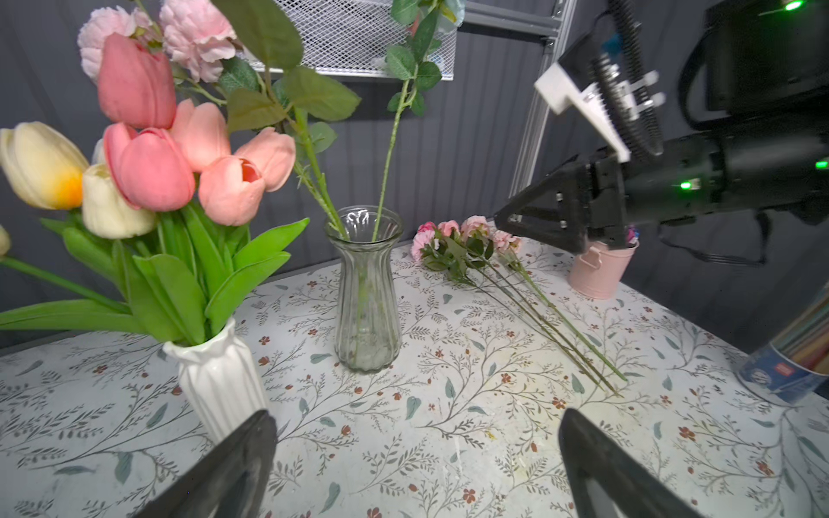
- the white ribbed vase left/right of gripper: left
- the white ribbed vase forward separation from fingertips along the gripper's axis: 116 millimetres
